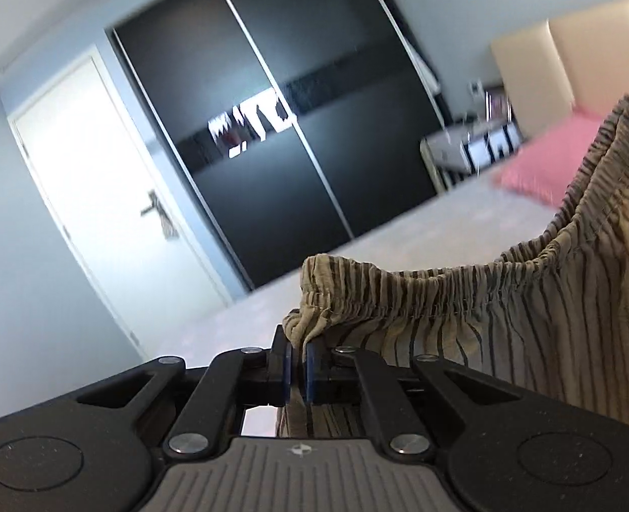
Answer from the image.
Is distance camera to the spot at pixel (163, 54) smaller than 390 centimetres? Answer yes or no.
Answer:
Yes.
How far from the spot at pixel (163, 54) is the spot at pixel (172, 149), in cm?
Answer:
64
The spot at pixel (35, 252): less than 300 centimetres from camera? Answer yes or no.
Answer:
Yes.
The spot at pixel (232, 316) and the spot at pixel (137, 339): which one is nearer to the camera?
Answer:
spot at pixel (232, 316)
i need the depth for the spot at pixel (422, 92)
Give it in cm.
Answer:
231
i need the depth for the spot at pixel (135, 289)
Give it in cm.
Answer:
243
depth of the spot at pixel (172, 149)
Give it in cm.
Answer:
224
